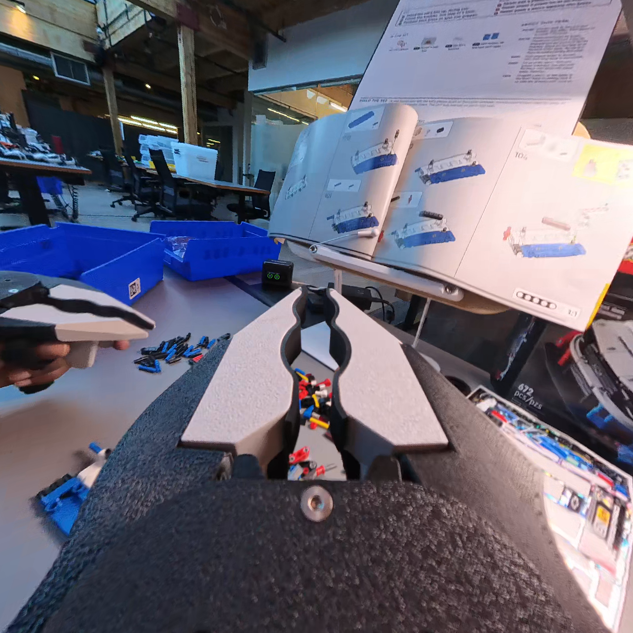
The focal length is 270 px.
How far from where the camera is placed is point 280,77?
14.861 ft

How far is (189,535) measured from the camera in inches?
1.80

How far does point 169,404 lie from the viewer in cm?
7.3

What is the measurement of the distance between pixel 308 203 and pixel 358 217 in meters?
0.10

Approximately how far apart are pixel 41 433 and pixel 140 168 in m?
5.53

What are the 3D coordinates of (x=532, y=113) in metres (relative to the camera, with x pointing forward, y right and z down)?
(0.309, 0.249, -0.235)

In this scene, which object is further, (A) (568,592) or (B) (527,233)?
(B) (527,233)

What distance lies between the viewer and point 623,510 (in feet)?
0.80

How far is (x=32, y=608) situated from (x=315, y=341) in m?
0.44

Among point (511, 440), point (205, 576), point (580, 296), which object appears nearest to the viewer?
point (205, 576)

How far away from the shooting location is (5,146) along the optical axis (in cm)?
247.8

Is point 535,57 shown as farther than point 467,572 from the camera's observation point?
Yes

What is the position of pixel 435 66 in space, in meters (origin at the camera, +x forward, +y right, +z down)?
(0.370, 0.165, -0.345)

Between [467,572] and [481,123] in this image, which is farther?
[481,123]

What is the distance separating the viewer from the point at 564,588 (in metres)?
0.04

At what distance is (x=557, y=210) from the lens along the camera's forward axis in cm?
28.6

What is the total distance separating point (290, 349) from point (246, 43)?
6607 mm

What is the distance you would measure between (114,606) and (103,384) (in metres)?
0.37

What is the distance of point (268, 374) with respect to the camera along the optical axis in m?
0.08

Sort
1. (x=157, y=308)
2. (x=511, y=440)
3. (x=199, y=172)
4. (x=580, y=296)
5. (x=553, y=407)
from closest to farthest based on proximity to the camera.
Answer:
(x=580, y=296), (x=511, y=440), (x=553, y=407), (x=157, y=308), (x=199, y=172)

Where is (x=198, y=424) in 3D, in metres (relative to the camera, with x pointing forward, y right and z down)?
(0.068, -0.030, 0.027)

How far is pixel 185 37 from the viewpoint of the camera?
3.99 metres

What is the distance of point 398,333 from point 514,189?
0.32 metres
